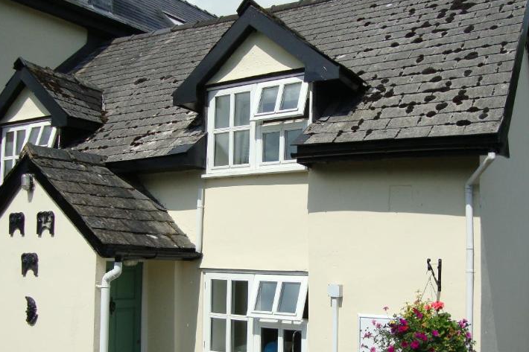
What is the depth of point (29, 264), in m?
8.344
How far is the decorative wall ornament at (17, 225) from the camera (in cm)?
849.2
